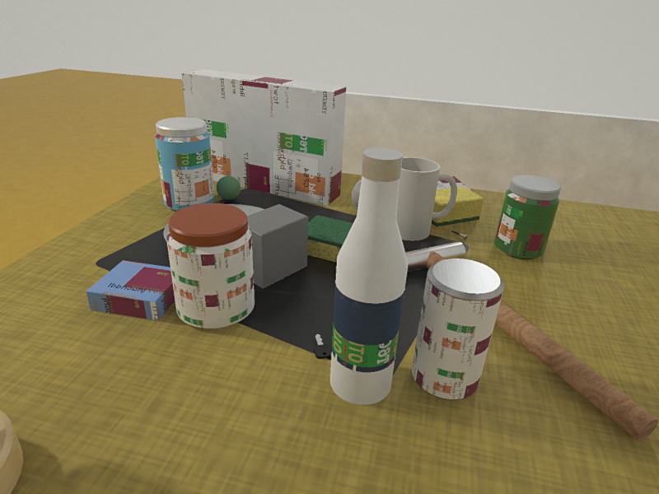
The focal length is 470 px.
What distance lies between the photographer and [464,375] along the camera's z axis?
0.428 meters

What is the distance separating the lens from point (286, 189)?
2.833ft

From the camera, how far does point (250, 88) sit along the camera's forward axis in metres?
0.806

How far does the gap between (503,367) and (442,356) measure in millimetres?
109

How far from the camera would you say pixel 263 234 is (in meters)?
0.565

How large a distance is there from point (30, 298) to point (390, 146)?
835 millimetres

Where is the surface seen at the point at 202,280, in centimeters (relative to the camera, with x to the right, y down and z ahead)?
(-13.2, 3.5, 48.7)

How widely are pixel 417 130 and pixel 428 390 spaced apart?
2.609ft

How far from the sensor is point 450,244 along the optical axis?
0.671 meters

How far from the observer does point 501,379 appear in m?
0.474

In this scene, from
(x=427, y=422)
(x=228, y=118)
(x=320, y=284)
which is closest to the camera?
(x=427, y=422)

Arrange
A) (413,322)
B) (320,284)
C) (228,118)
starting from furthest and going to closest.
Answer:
(228,118), (320,284), (413,322)

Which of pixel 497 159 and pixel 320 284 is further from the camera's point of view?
pixel 497 159

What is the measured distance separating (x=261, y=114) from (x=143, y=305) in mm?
426

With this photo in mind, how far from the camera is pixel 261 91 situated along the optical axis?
0.800 meters

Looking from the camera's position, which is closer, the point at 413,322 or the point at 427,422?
the point at 427,422

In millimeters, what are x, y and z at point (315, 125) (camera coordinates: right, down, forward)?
(-23, -203, 784)

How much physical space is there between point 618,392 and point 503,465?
137 millimetres

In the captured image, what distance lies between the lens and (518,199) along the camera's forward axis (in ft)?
2.172

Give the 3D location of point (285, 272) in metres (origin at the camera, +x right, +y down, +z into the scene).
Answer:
(-0.058, 0.033, 0.621)

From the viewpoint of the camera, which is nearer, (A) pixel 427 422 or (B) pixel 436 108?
(A) pixel 427 422

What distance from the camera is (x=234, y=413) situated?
422 mm

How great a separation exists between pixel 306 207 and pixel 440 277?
0.457m
